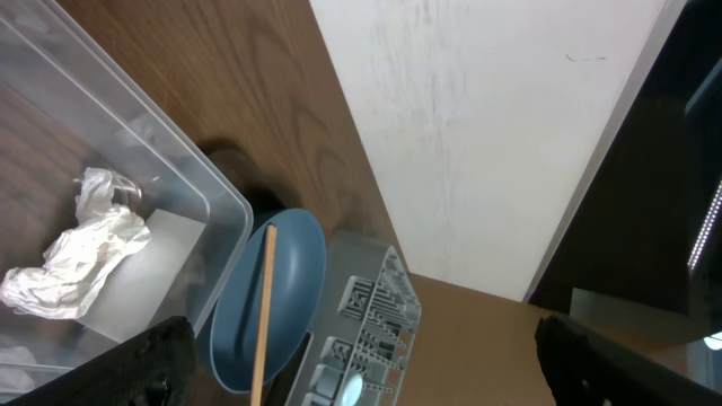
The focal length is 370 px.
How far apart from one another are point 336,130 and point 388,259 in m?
0.239

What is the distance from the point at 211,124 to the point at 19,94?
0.144 metres

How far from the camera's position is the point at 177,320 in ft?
0.291

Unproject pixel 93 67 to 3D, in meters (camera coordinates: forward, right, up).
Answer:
(0.159, -0.119, 0.060)

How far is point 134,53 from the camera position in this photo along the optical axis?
25.9 centimetres

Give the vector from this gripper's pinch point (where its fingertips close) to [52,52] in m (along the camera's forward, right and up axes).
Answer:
(0.063, -0.135, 0.100)

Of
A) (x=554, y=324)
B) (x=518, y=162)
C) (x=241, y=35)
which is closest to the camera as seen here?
(x=554, y=324)

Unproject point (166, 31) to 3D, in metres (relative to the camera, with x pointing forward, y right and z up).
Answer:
(0.277, -0.150, 0.132)

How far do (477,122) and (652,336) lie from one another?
899 millimetres

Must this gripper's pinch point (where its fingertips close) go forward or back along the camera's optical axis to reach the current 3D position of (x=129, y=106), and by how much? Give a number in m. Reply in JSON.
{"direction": "forward", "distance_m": 0.085}

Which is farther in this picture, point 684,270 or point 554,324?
point 684,270

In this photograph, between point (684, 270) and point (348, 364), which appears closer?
point (348, 364)

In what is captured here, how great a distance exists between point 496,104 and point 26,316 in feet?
1.645

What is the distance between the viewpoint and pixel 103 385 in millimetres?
64

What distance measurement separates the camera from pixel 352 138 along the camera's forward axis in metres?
0.617

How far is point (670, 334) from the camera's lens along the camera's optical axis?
3.158 ft

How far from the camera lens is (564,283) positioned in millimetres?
932

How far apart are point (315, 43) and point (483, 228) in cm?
52.4

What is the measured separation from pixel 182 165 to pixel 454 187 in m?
0.541

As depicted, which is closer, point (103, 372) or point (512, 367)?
point (103, 372)

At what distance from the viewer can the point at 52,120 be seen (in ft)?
0.712

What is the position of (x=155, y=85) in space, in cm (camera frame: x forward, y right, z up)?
(27.7, -15.9, 9.0)

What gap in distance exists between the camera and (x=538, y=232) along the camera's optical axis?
0.732 m

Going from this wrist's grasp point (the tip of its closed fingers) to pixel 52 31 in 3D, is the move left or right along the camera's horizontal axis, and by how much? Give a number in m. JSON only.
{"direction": "left", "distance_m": 0.123}

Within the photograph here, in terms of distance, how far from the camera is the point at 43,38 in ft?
0.494

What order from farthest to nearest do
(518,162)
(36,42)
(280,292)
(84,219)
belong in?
(518,162) → (280,292) → (84,219) → (36,42)

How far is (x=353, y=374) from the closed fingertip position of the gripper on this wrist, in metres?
0.497
